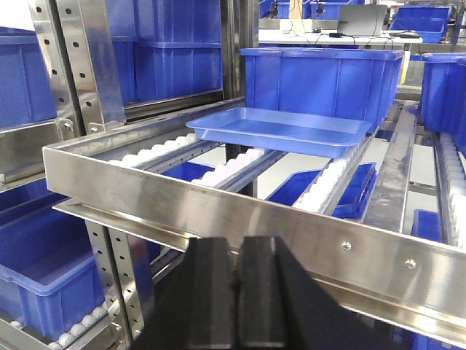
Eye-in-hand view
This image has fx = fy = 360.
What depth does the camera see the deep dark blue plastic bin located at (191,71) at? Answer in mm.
The depth is 1002 millimeters.
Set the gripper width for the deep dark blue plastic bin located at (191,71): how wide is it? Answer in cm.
Something like 13.4 centimeters.
